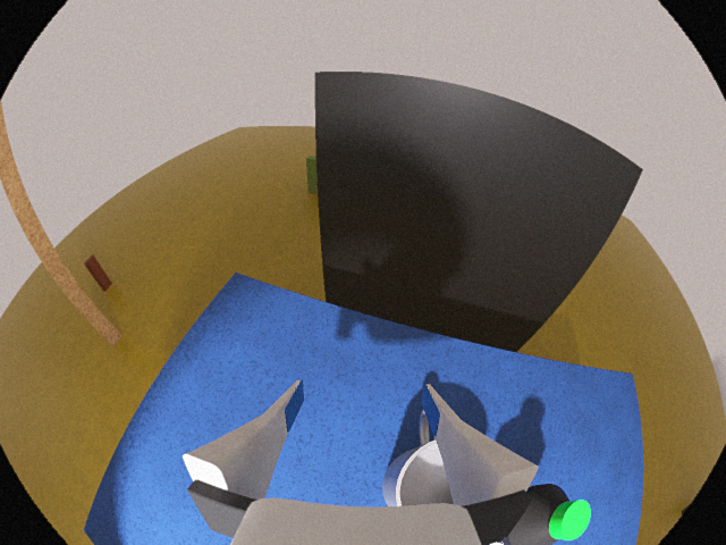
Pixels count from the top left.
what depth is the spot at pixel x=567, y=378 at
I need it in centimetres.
Roughly 25.6 cm from the viewpoint.

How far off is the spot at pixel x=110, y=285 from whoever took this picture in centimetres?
Roughly 121.1 cm from the viewpoint.

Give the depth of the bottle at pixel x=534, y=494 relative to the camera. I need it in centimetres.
Looks like 10.0 cm.

